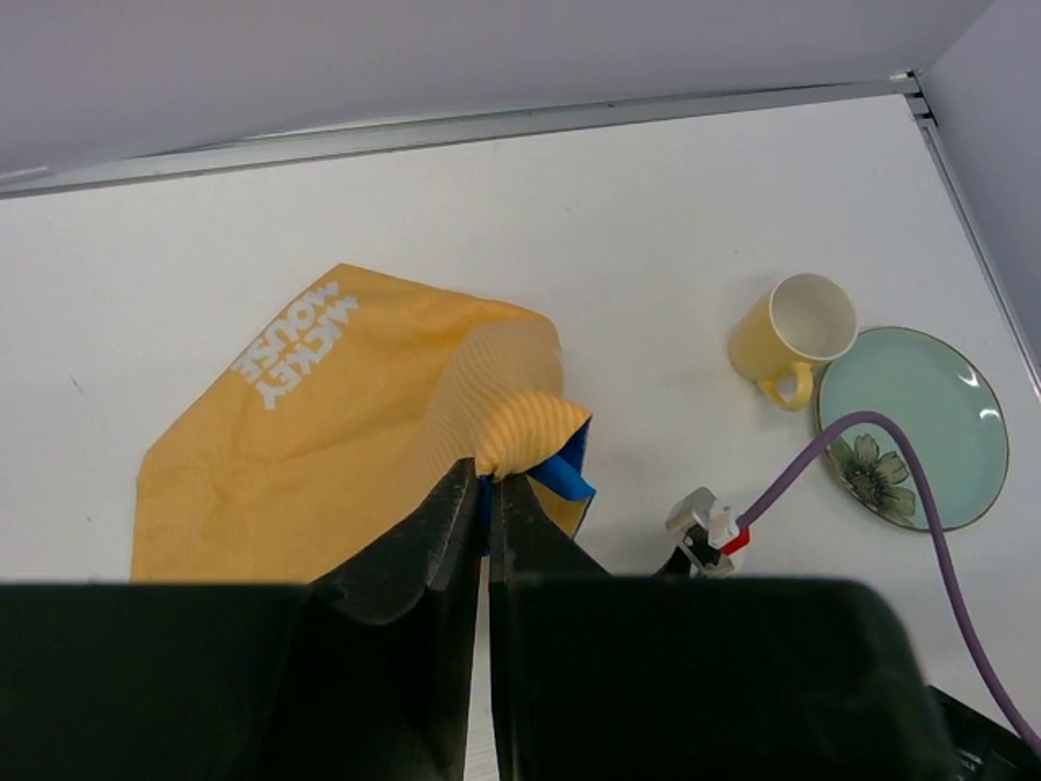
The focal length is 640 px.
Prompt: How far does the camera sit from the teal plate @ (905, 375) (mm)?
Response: 629 mm.

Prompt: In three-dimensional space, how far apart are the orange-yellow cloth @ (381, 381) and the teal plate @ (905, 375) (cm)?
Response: Somewhere around 51.2 cm.

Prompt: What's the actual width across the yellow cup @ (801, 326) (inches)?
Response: 3.0 in, roughly.

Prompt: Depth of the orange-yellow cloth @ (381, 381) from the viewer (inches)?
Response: Roughly 22.2 in.

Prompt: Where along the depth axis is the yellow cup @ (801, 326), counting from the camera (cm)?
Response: I'd estimate 57.1 cm.

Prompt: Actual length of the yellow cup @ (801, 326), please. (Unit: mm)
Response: I'd put the yellow cup @ (801, 326) at 107 mm.

